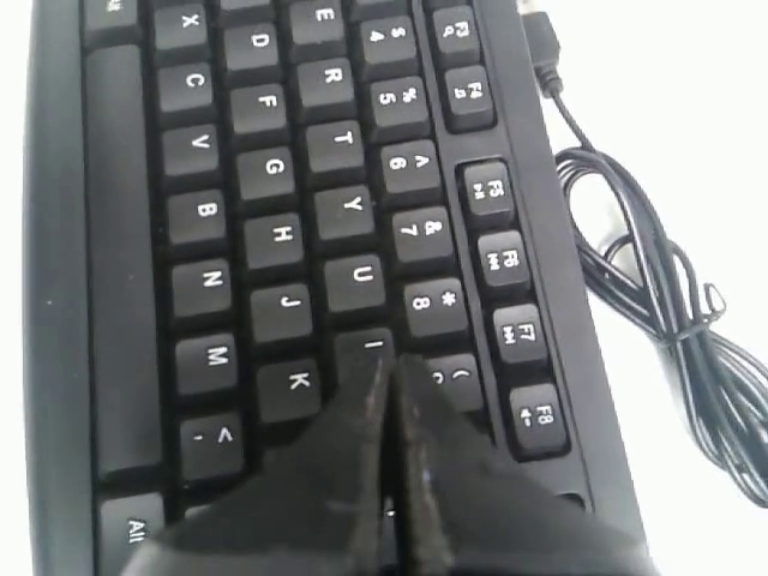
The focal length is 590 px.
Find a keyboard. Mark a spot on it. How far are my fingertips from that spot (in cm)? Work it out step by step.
Where the fingertips would meet: pixel (391, 430), depth ~ 12.0 cm
Keyboard: pixel (281, 191), depth ~ 15.3 cm
Forward = object depth - fingertip depth = 15.3 - 12.0 = 3.3 cm
Right of the fingertips ~ -2.8 cm
Down from the fingertips ~ -5.3 cm
Total distance = sqrt(forward**2 + right**2 + down**2) = sqrt(3.3**2 + (-2.8)**2 + (-5.3)**2) = 6.8 cm
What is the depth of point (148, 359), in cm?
14.4
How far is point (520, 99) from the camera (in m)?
0.16
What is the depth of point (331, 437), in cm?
8.2
